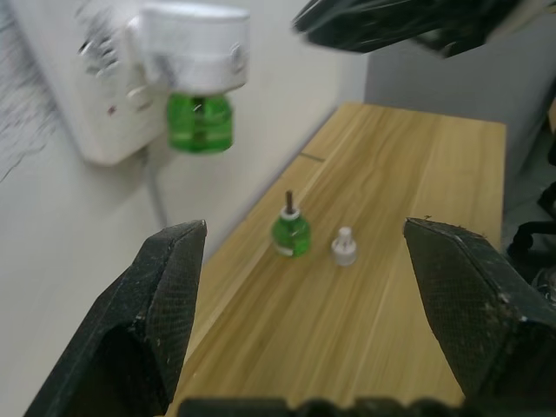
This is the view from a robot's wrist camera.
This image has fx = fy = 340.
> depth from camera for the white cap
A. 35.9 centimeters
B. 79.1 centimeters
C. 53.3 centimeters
A. 35.9 centimeters
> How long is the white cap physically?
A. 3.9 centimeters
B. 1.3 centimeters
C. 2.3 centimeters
A. 3.9 centimeters
